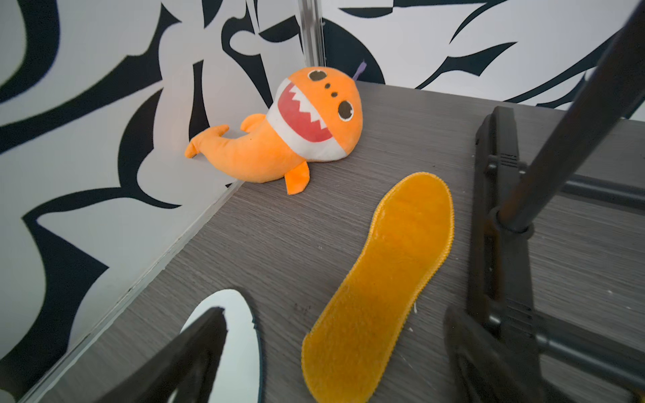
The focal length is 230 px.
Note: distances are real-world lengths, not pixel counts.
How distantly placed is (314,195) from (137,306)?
0.201 meters

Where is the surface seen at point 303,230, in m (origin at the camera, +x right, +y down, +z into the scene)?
(-0.027, 0.038, 0.248)

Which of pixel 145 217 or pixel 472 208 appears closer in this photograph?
pixel 472 208

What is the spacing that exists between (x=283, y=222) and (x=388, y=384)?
6.56 inches

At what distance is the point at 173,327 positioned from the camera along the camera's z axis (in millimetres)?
196

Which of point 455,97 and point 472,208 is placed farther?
point 455,97

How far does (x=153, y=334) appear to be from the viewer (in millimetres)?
193

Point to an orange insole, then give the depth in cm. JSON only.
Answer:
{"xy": [383, 279], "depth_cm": 19.9}

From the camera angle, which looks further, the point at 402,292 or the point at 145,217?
the point at 145,217

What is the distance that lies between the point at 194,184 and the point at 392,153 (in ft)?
0.933

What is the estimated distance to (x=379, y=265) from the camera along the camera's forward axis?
0.207 metres

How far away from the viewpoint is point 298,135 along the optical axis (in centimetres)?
26.1

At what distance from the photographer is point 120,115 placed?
0.772 ft

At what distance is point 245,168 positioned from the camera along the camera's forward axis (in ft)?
0.905

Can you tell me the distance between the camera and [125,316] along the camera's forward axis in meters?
0.206

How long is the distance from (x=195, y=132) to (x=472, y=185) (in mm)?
361

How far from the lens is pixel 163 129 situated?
0.902 ft

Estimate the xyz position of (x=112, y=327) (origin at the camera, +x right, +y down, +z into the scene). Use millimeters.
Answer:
(-194, 112, 201)
